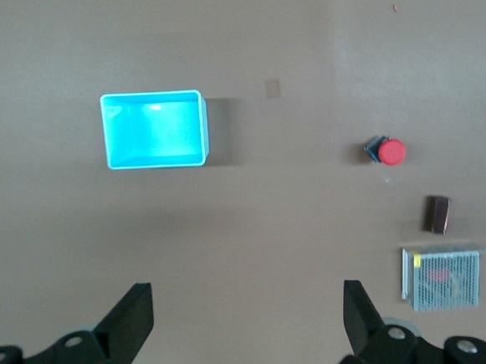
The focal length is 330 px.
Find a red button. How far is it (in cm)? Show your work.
Location: (393, 148)
Endpoints: (378, 152), (405, 152)
Size in pixels = 405 − 378 = 27 px
Real size ≈ 3.8 cm
Depth = focal length × real size ÷ size in pixels = 330 × 3.8 ÷ 27 = 46.4 cm
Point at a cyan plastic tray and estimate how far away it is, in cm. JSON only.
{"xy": [153, 129], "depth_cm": 53.5}
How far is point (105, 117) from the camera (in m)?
0.461
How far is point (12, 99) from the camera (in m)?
0.527
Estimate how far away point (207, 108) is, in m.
0.529
